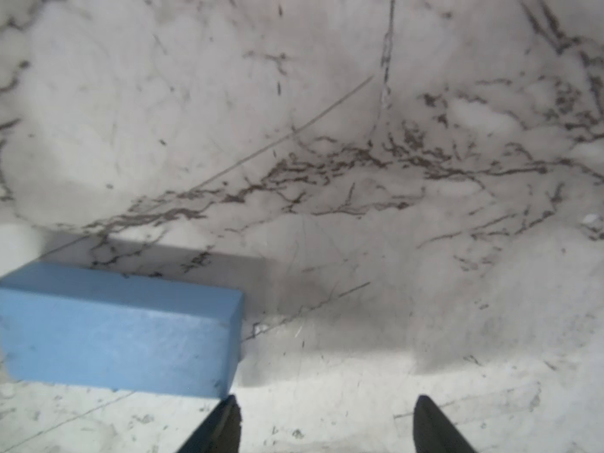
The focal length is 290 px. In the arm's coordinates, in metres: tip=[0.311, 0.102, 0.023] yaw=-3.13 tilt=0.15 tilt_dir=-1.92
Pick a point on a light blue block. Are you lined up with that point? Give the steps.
Light blue block: at (89, 327)
Where the gripper would land: (324, 383)
Offset right in the picture ≈ -0.063 m
Offset up in the picture ≈ 0.035 m
Picture right, in the arm's axes = (cos(yaw), sin(yaw)) = (cos(-3.13), sin(-3.13)) = (-1.000, -0.012)
Picture up, in the arm's axes = (-sin(yaw), cos(yaw)) = (0.012, -1.000)
Move = offset right × picture right + offset up × picture up = -0.063 × (-1.000, -0.012) + 0.035 × (0.012, -1.000) = (0.063, -0.034) m
Target = tip + move = (0.311, 0.102) + (0.063, -0.034) = (0.374, 0.068) m
Distance to move = √(0.063² + (-0.034)²) = 0.072 m
Lined up (within 0.02 m)? 0.072 ≥ 0.02, so no
